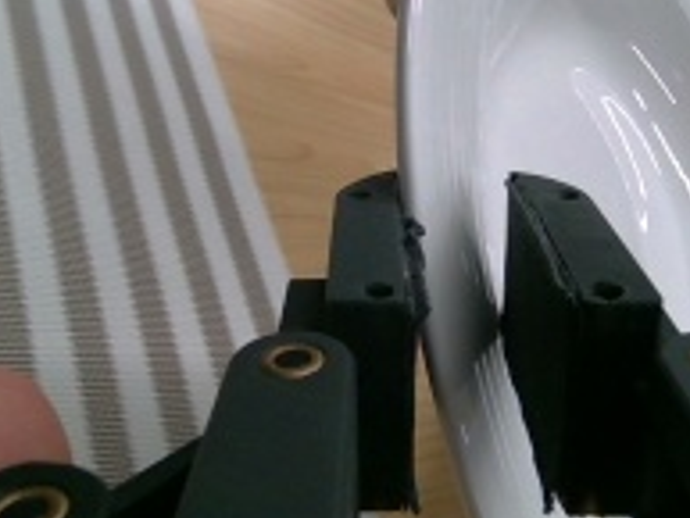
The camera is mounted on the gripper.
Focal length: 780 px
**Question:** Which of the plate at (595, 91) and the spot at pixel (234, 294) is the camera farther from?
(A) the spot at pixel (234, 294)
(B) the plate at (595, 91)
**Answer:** A

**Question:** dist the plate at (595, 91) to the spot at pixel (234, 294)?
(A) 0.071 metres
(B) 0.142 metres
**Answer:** B

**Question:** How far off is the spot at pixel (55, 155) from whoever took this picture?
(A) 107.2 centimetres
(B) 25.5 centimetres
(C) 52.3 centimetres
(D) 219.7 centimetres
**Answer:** B

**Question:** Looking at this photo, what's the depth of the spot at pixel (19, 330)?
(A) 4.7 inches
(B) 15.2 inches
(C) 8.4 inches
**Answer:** C

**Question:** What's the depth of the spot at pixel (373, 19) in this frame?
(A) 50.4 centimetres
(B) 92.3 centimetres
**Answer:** A

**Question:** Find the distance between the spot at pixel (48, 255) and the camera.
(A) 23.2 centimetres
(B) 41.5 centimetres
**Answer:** A

